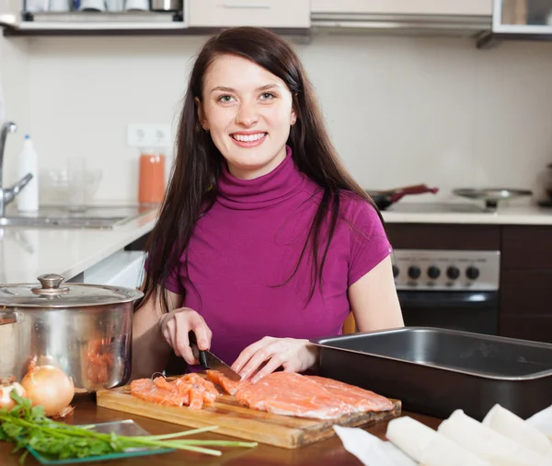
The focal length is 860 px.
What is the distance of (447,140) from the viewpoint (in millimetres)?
3699

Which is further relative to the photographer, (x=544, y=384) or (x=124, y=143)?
(x=124, y=143)

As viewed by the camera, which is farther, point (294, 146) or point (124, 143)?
point (124, 143)

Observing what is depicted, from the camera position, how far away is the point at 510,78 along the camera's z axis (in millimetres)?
3680

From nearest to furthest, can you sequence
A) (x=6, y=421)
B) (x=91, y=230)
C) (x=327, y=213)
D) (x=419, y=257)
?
(x=6, y=421) < (x=327, y=213) < (x=91, y=230) < (x=419, y=257)

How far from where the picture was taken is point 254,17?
329 cm

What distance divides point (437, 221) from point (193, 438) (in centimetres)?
233

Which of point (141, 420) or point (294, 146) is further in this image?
point (294, 146)

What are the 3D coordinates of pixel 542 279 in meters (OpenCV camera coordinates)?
(0.99, 0.17, 3.19)

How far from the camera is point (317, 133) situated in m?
1.79

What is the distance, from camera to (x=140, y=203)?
11.9 ft

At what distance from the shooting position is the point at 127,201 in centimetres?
372

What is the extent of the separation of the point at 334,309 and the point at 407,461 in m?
0.82

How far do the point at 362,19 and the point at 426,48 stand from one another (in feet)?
1.46

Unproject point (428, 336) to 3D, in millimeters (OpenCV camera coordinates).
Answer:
(212, 144, 1190)

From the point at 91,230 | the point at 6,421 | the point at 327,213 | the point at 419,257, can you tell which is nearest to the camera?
the point at 6,421

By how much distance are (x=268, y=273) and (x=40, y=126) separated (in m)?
2.36

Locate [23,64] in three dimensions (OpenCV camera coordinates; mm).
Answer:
(-1069, -715, 3627)

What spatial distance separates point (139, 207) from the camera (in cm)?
343

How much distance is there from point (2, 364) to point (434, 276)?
233 centimetres

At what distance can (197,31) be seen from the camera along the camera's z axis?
3328 millimetres

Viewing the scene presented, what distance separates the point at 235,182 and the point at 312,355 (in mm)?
601

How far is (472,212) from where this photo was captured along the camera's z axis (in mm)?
3279
